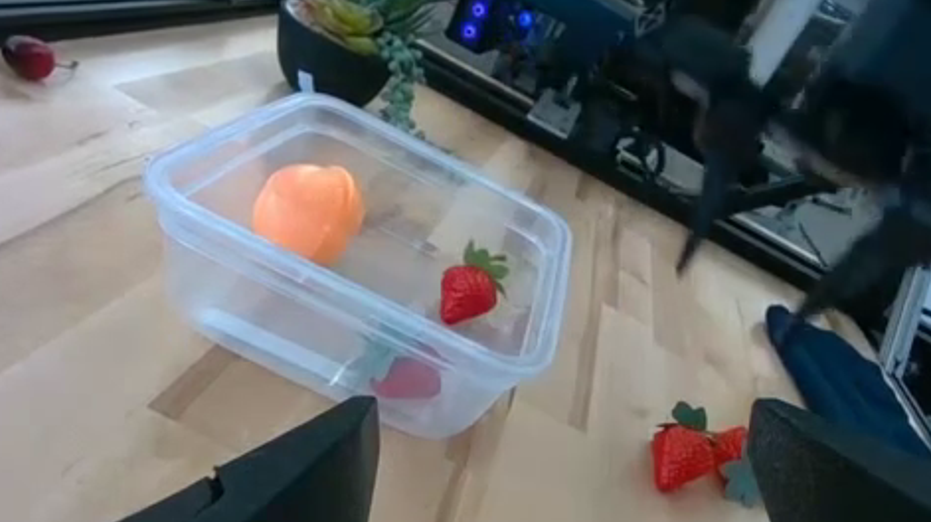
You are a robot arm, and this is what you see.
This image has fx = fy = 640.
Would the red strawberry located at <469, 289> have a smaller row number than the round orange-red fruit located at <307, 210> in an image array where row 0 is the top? No.
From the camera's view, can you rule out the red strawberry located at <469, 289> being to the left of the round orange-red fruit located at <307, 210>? Yes.
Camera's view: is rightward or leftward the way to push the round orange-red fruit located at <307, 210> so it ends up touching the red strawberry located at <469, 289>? Rightward.
